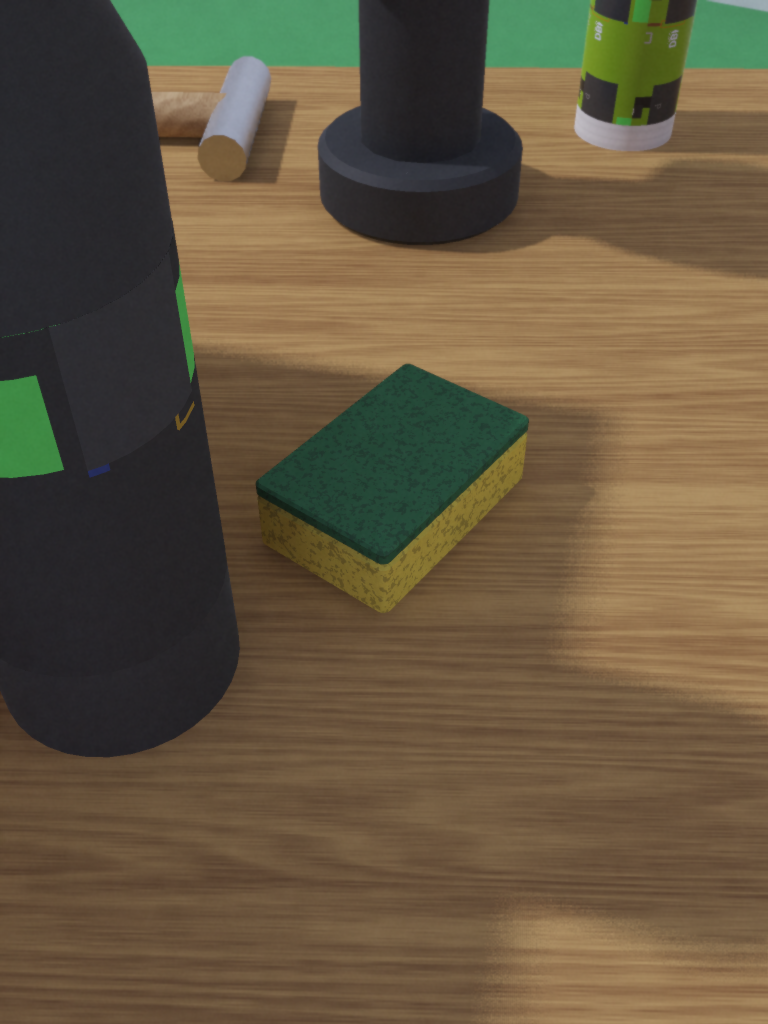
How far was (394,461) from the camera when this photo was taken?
0.356m

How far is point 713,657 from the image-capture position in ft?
1.096

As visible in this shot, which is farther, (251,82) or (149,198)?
(251,82)

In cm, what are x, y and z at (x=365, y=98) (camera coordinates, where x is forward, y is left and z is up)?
(50.5, 0.9, 20.3)

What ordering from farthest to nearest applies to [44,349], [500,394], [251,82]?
[251,82] → [500,394] → [44,349]

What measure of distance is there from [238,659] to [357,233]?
275 mm

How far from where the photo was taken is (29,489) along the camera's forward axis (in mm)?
232

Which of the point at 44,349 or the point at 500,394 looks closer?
the point at 44,349

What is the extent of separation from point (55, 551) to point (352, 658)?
4.64 inches

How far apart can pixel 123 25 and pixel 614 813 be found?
0.773 feet

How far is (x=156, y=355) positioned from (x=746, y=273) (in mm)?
362

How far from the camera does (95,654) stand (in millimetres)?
274

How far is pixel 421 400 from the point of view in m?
0.381

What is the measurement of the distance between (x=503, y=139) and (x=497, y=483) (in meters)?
0.238

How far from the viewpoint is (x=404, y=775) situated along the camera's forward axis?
30.3cm

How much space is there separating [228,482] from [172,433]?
14.7 cm

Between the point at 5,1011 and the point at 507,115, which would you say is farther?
the point at 507,115

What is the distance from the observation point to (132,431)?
23.5cm

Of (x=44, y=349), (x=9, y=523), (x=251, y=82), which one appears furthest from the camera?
(x=251, y=82)

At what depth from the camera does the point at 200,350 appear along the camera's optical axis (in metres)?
0.456

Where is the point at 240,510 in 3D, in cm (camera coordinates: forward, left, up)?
(38.4, 5.4, 0.1)

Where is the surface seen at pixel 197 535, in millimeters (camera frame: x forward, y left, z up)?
(276, 50, -6)

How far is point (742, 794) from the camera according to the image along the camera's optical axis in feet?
0.979
